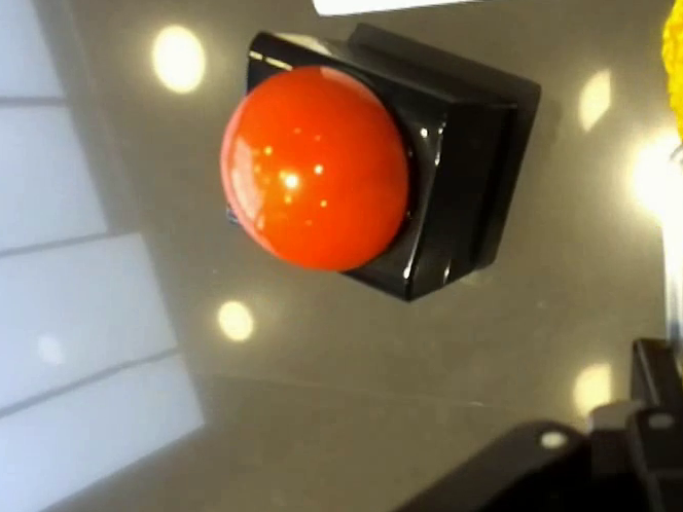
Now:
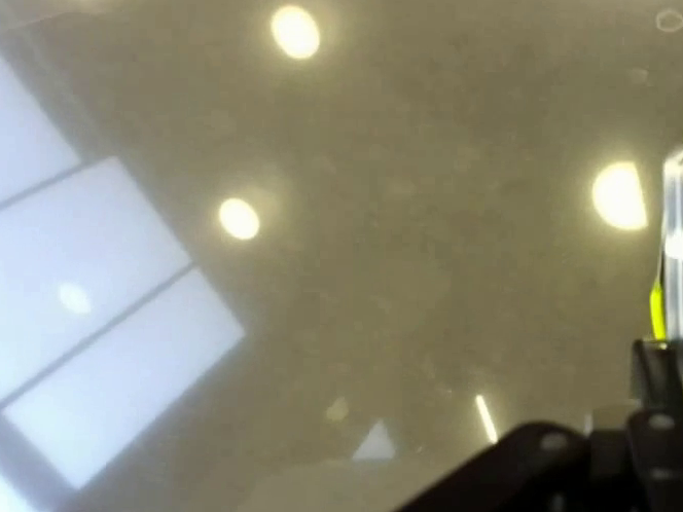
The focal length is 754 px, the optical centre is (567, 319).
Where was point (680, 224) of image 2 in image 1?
moved
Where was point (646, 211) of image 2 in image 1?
out of view
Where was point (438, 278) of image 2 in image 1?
out of view
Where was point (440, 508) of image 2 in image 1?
on the gripper
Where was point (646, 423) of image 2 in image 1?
on the gripper
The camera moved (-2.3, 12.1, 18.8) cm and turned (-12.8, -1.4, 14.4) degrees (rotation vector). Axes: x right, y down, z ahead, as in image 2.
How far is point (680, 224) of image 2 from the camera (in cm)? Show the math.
In image 1: it moved, so can't triangulate
Depth ≈ 14.7 cm
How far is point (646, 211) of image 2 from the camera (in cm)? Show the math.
In image 1: out of view, so can't triangulate
Depth ≈ 31.4 cm
